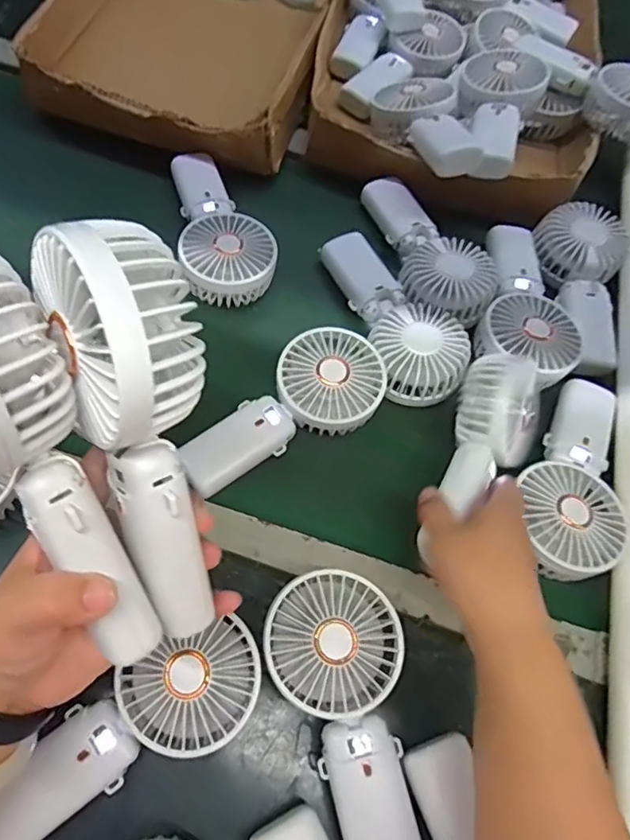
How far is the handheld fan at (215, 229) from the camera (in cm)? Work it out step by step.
Opposite edges: (207, 155), (219, 306)
Real size ≈ 14.7 cm
Apparent size = √((219 − 207)² + (306 − 155)²) = 151 px
Focal length ≈ 570 px
Depth = focal length × real size ÷ apparent size = 570 × 14.7 ÷ 151 = 55.5 cm
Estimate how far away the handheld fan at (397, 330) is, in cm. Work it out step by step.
Opposite edges: (358, 232), (441, 402)
Real size ≈ 17.3 cm
Apparent size = √((441 − 358)² + (402 − 232)²) = 189 px
Depth = focal length × real size ÷ apparent size = 570 × 17.3 ÷ 189 = 52.2 cm
